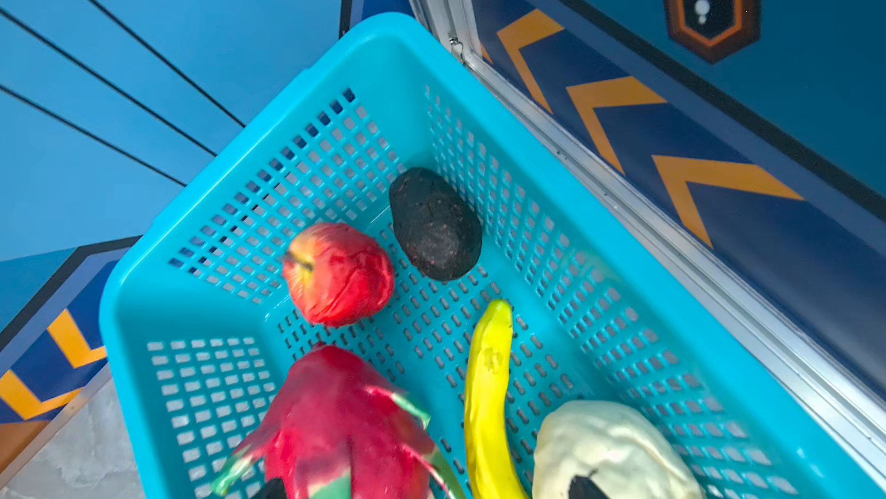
Seen from the camera, of the apple @ (338, 267) and the dragon fruit @ (341, 439) the further one is the apple.
The distance of the apple @ (338, 267) from the dragon fruit @ (341, 439) is about 0.096 meters.
The longest visible dimension of the black fruit @ (438, 229) is 0.077 meters.
A gripper closing on the black fruit @ (438, 229) needs an opening of about 0.048 meters.
The black fruit @ (438, 229) has a depth from the camera of 0.227 meters.
The width of the apple @ (338, 267) is 0.067 meters.
